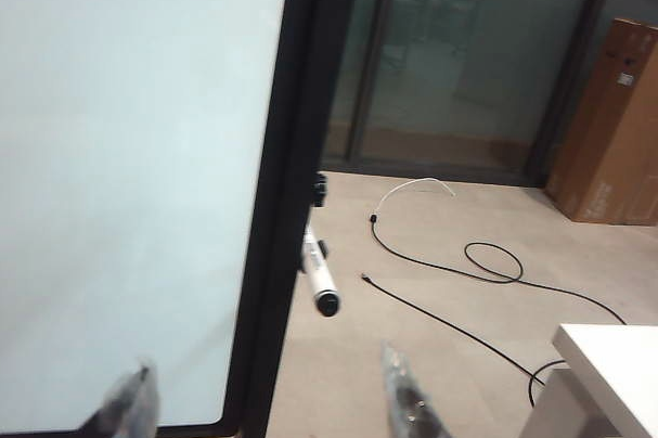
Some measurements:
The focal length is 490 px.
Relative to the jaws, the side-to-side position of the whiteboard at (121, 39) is 10.1 cm left.
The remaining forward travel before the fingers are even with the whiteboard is 20.3 cm.
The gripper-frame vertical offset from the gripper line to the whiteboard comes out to 0.8 cm up.
